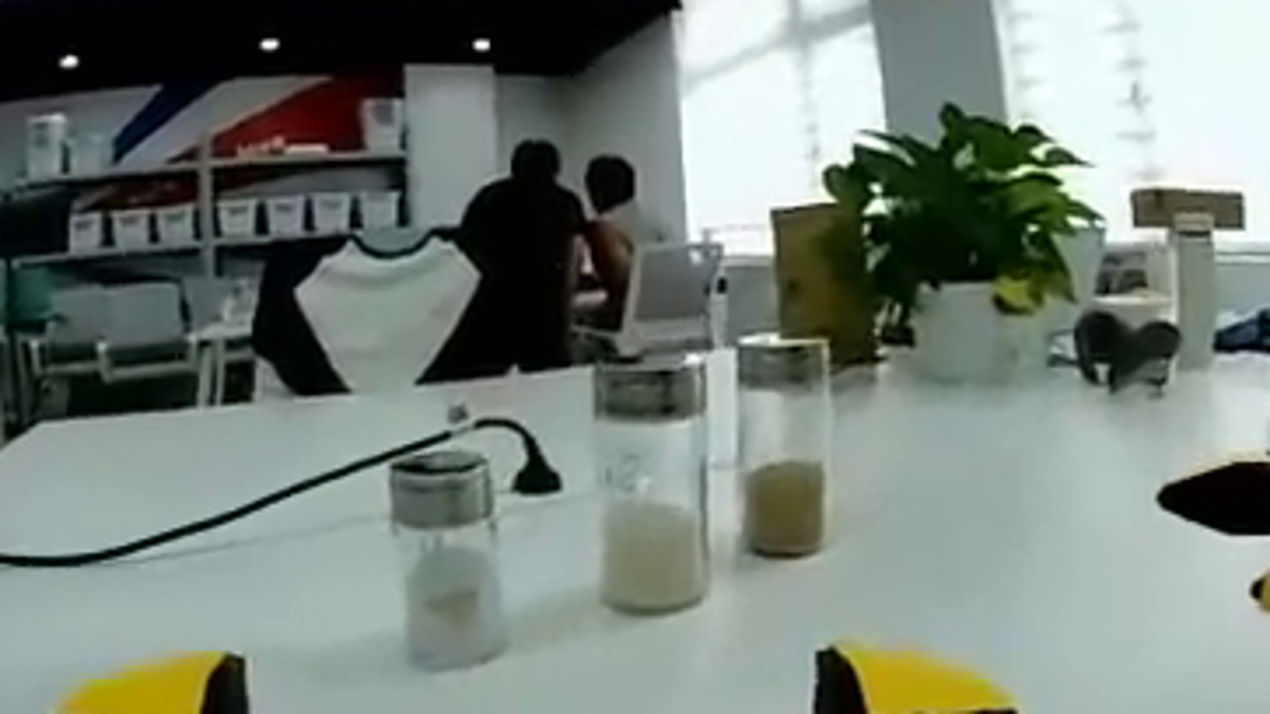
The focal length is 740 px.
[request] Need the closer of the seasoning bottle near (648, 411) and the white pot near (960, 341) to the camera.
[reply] seasoning bottle
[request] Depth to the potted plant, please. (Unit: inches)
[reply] 32.1
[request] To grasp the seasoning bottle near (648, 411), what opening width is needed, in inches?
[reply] 1.9
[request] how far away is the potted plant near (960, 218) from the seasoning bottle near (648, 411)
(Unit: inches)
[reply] 27.9
